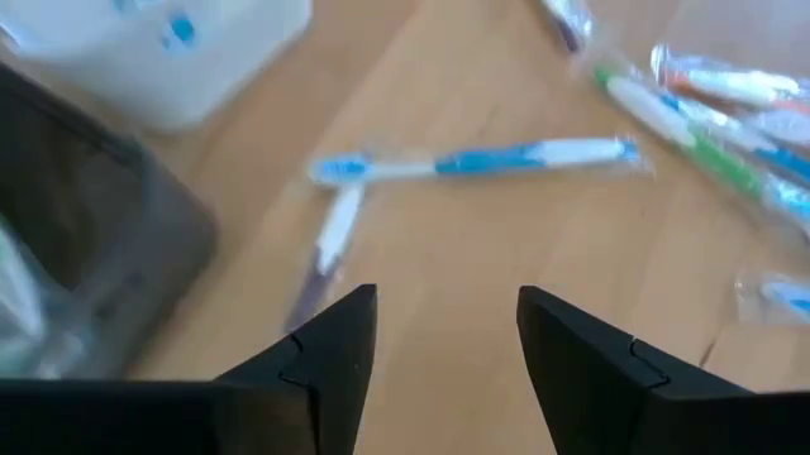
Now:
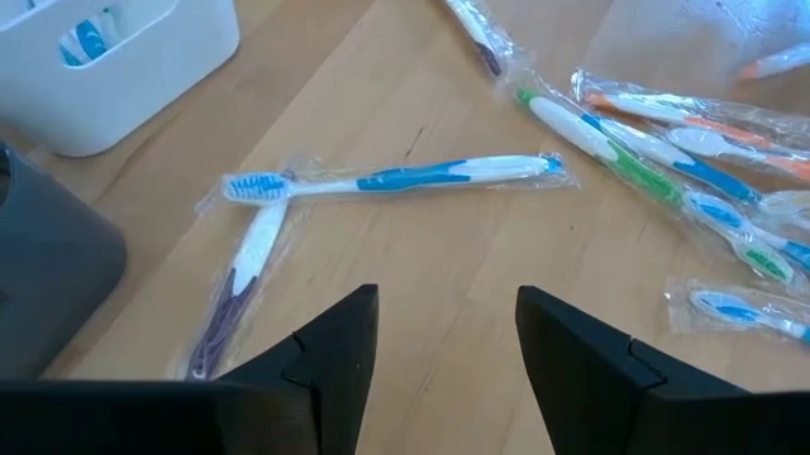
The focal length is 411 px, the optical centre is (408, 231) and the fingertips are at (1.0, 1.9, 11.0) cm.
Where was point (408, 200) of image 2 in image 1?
[483, 183]
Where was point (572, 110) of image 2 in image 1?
[652, 92]
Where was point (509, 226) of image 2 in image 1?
[581, 214]
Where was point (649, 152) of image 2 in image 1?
[730, 138]
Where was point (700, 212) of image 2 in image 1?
[779, 204]
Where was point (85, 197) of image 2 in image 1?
[180, 175]
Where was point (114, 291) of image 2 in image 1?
[208, 266]
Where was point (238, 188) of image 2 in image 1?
[323, 171]
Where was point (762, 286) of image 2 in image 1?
out of view
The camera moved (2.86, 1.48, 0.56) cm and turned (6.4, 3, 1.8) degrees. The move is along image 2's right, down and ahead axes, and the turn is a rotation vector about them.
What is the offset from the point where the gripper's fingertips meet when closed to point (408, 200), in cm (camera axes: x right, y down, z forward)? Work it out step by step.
In image 1: (483, 183)
Lens distortion: small
With the camera's turn undone = (483, 183) rotated by (-6.4, -3, -1.8) degrees = (460, 227)
Disparity in x = 460 − 408 = 52 px
Pixels from centre = 460 − 408 = 52 px
Depth = (focal length × move right − pixels from centre × move ahead) ÷ disparity = (411 × 2.86 − 52 × 0.56) ÷ 52 = (1175.46 − 29.12) ÷ 52 = 1146.34 ÷ 52 = 22.0 cm
Right of the camera = (x − centre x) × depth ÷ focal length = (408 − 408) × 22.0 ÷ 411 = 0.0 cm
Down from the camera = (y − centre y) × depth ÷ focal length = (200 − 231) × 22.0 ÷ 411 = -1.7 cm
Offset = (right, down, depth) − fingertips = (0.0, -1.7, 22.0) − (1.0, 1.9, 11.0) = (-1.0, -3.6, 11.0) cm
Between the fingers? no
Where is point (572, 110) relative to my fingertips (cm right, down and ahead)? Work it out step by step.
In image 1: (652, 92)
Lens distortion: small
With the camera's turn undone = (652, 92) rotated by (-6.4, -3, -1.8) degrees = (613, 138)
Disparity in x = 613 − 572 = 41 px
Pixels from centre = 613 − 408 = 205 px
Depth = (focal length × move right − pixels from centre × move ahead) ÷ disparity = (411 × 2.86 − 205 × 0.56) ÷ 41 = (1175.46 − 114.8) ÷ 41 = 1060.66 ÷ 41 = 25.9 cm
Right of the camera = (x − centre x) × depth ÷ focal length = (572 − 408) × 25.9 ÷ 411 = 10.3 cm
Down from the camera = (y − centre y) × depth ÷ focal length = (110 − 231) × 25.9 ÷ 411 = -7.6 cm
Offset = (right, down, depth) − fingertips = (10.3, -7.6, 25.9) − (1.0, 1.9, 11.0) = (9.3, -9.5, 14.9) cm
Between the fingers? no
